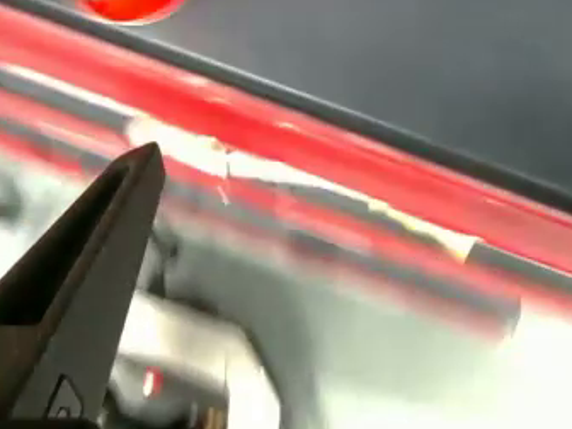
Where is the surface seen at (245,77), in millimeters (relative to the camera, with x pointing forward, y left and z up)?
(274, 19, 67)

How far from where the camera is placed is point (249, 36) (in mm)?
276

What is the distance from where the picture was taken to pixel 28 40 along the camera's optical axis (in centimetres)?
30.1

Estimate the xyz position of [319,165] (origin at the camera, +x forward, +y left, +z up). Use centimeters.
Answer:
(28.9, -1.8, 2.5)

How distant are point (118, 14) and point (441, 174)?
0.173 meters

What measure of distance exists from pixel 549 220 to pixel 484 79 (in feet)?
0.250

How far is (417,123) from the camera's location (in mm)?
265

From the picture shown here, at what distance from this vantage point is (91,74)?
302 mm

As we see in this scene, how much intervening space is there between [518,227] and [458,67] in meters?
0.086

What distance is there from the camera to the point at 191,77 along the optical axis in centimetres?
27.8

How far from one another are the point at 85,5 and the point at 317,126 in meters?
0.130

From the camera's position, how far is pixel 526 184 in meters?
0.259

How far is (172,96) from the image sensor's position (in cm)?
28.9

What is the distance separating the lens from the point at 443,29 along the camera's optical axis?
0.896 ft

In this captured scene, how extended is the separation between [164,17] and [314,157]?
0.102 meters

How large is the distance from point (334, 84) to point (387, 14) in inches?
1.84

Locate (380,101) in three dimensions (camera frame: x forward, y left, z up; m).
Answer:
(0.268, -0.046, 0.055)

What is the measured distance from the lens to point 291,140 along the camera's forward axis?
0.926 feet
